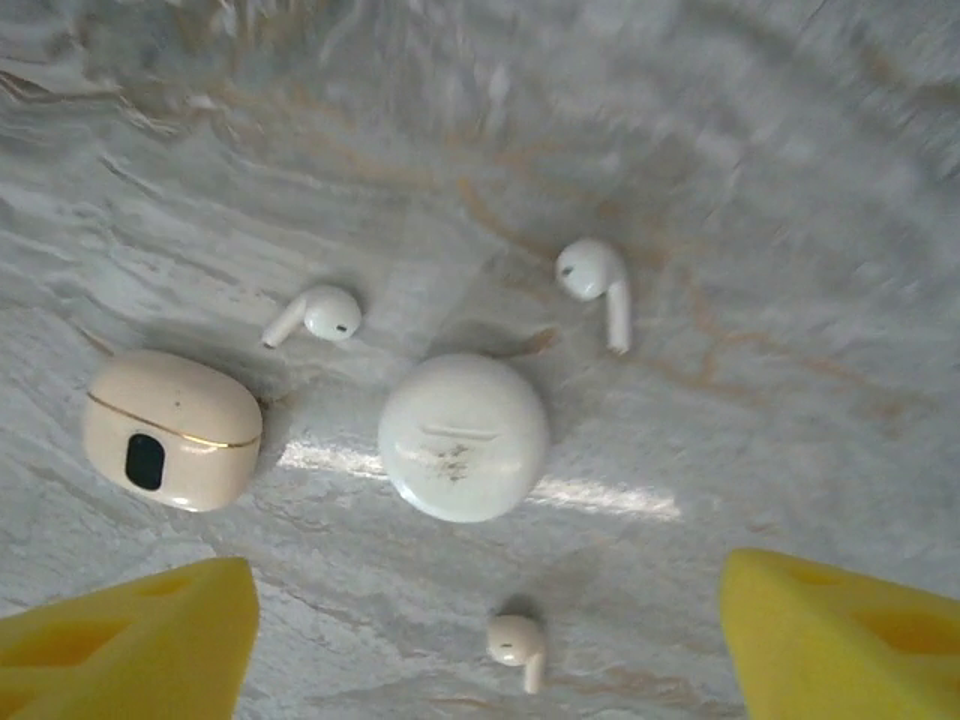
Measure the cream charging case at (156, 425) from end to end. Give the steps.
Physical size ≈ 5.2 cm
Edges: (87, 402), (255, 458)
Apparent size = √((255 - 87)² + (458 - 402)²) = 177 px
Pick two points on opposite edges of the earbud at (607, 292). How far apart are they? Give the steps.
Physical size ≈ 2.7 cm
Edges: (571, 245), (631, 322)
Apparent size = √((631 - 571)² + (322 - 245)²) = 98 px
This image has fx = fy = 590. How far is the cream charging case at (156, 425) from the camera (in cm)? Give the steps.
Distance = focal length · physical size / apparent size = 590 · 5.2 / 177 = 17.3 cm
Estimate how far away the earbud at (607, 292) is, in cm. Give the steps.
Distance = focal length · physical size / apparent size = 590 · 2.7 / 98 = 16.3 cm
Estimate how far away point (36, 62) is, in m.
0.17
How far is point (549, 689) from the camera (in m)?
0.20
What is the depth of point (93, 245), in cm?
18.3
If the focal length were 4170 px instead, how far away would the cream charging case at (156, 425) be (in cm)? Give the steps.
Distance = focal length · physical size / apparent size = 4170 · 5.2 / 177 = 122.5 cm
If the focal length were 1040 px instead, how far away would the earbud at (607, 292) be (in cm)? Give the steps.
Distance = focal length · physical size / apparent size = 1040 · 2.7 / 98 = 28.7 cm
